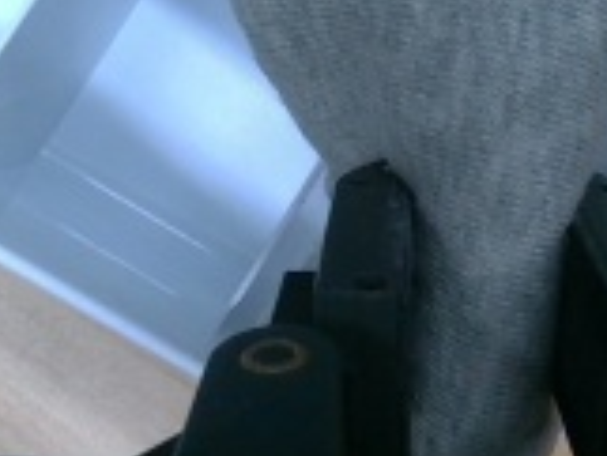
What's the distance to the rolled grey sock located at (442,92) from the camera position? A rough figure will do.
9 centimeters
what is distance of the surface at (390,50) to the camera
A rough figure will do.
9 centimeters
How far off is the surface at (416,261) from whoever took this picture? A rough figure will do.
9 centimeters
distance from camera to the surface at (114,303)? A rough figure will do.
15 centimeters
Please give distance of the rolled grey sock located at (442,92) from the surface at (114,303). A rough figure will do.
8 centimeters
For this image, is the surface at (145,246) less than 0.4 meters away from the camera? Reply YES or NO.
YES
